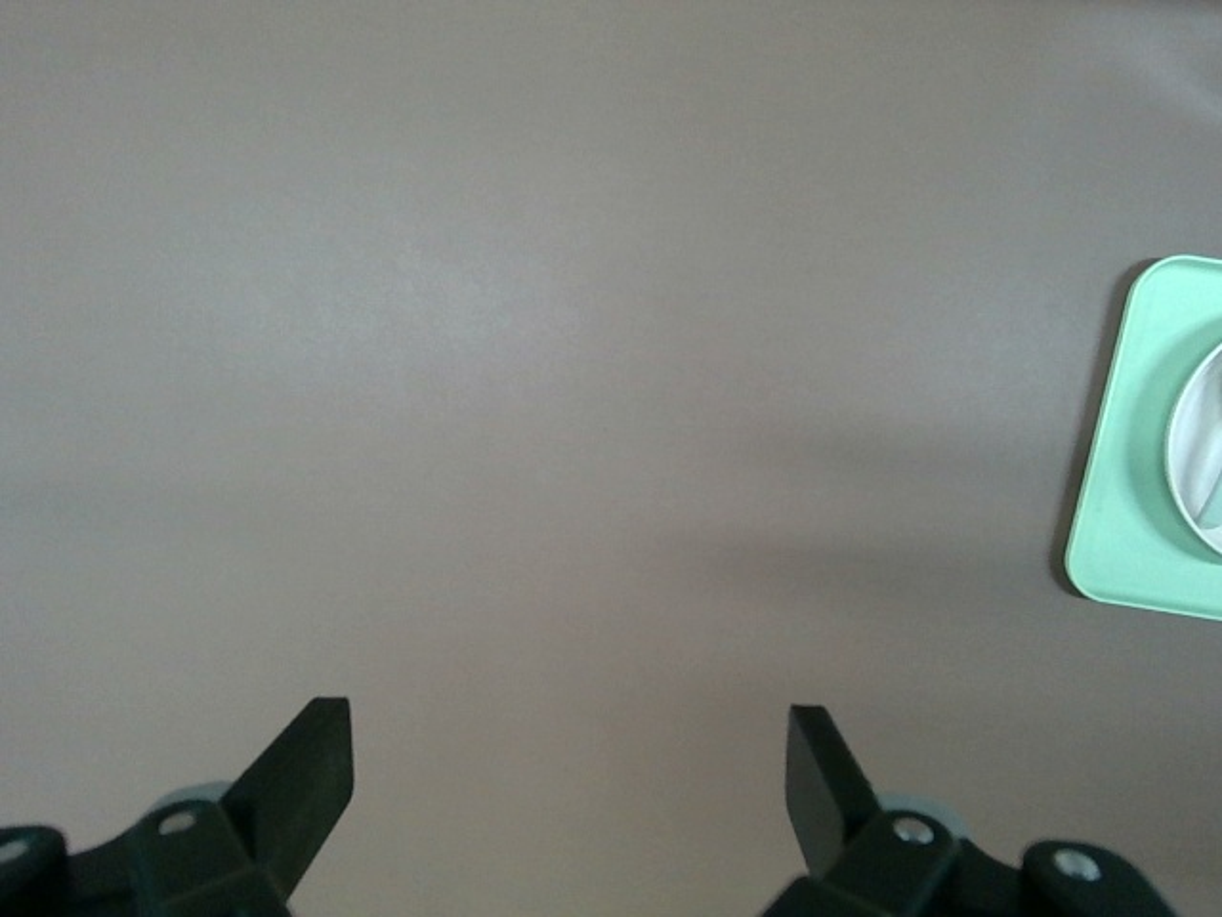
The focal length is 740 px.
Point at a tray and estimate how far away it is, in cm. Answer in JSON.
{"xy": [1135, 554], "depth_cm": 57.3}
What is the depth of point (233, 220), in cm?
56.8
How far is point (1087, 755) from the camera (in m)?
0.597
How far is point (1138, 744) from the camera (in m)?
0.594
